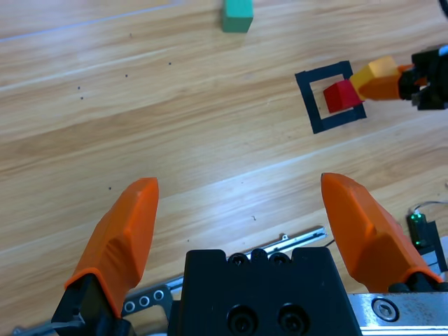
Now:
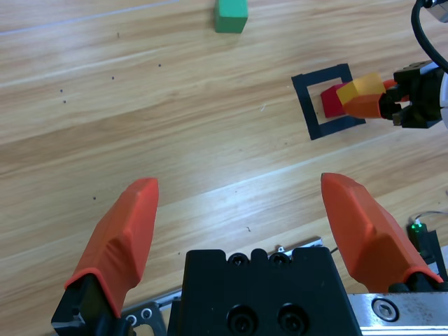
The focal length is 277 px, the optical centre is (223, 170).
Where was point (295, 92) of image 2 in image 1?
[299, 88]
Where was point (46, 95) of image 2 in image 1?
[65, 92]
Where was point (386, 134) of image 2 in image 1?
[387, 127]
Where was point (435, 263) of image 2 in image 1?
[433, 252]
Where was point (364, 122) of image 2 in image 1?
[365, 116]
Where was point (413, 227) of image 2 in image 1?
[412, 217]
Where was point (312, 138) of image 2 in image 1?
[315, 132]
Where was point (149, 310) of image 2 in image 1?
[161, 292]
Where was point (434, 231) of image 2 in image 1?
[433, 222]
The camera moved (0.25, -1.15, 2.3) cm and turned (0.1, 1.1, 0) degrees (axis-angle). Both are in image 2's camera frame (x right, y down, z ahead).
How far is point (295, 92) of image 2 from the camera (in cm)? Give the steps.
Match in image 1: (299, 88)
Lens distortion: small
Corrected for the turn = (299, 88) rotated by (-0.1, -1.1, 0) degrees = (293, 89)
Shift in y = 89 - 92 = -3 px, too small to triangulate
Depth: about 42.5 cm
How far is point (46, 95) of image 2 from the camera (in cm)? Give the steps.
Match in image 1: (65, 92)
Lens distortion: small
Corrected for the turn = (65, 92) rotated by (-0.1, -1.1, 0) degrees = (58, 92)
Shift in x = 58 - 46 = 12 px
Pixels from centre = 58 - 223 = -165 px
Depth = (focal length * move right - pixels from centre * move ahead) / shift = (277 * 0.25 - (-165) * 2.3) / 12 = (69.25 - (-379.5)) / 12 = 448.75 / 12 = 37.4 cm
